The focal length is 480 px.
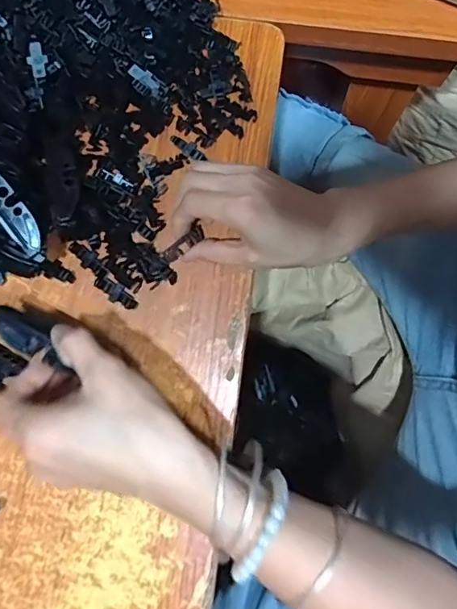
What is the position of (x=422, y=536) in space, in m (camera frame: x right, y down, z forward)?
(0.171, 0.185, 0.476)

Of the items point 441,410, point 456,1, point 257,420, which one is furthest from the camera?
point 257,420

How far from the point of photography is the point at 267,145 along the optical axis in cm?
37.5

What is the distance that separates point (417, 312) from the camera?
0.484 m

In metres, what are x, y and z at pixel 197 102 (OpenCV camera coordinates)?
(-0.027, -0.168, 0.369)

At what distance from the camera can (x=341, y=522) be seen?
1.069ft

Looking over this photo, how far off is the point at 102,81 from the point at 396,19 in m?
0.263

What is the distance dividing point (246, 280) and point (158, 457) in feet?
0.426

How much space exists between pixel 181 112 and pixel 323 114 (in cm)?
23.4

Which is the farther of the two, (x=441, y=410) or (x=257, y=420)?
(x=257, y=420)

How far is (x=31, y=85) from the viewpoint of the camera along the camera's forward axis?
0.341 m

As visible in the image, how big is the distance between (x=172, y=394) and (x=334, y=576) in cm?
14.0

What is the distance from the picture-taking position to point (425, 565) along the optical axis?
1.053ft

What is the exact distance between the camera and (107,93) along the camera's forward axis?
1.193 feet

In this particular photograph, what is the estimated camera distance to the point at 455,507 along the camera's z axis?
45.6cm

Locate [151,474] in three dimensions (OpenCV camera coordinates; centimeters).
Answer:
(-3.8, 7.9, 29.1)

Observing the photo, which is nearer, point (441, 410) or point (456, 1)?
point (456, 1)

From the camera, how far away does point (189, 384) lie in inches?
14.42

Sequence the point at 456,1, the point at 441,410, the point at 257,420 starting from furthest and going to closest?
1. the point at 257,420
2. the point at 441,410
3. the point at 456,1

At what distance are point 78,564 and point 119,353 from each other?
0.398 feet

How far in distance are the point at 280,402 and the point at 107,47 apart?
1.898ft

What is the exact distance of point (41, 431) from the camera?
290 millimetres
